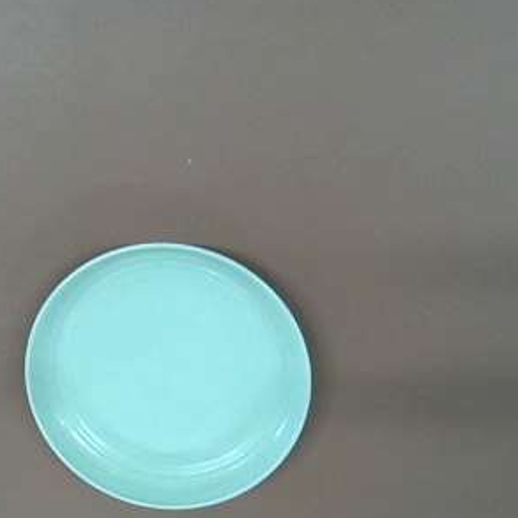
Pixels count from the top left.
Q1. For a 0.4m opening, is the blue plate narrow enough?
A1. Yes

